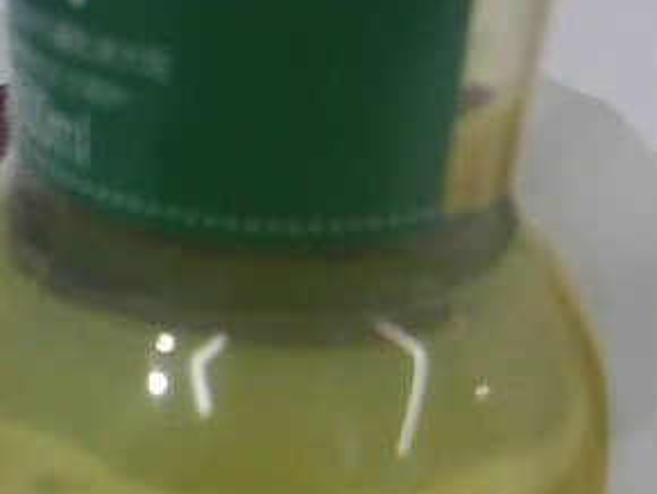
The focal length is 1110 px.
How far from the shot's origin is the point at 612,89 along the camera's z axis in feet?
1.458

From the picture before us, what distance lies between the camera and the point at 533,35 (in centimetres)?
48.2

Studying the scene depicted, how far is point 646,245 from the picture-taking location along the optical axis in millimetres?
274

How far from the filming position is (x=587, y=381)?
293 mm

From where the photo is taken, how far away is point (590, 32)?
0.489 metres

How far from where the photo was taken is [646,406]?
29.1 cm

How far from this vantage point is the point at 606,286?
0.889 ft

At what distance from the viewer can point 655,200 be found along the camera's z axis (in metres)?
0.282

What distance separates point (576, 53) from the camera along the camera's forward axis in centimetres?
47.3
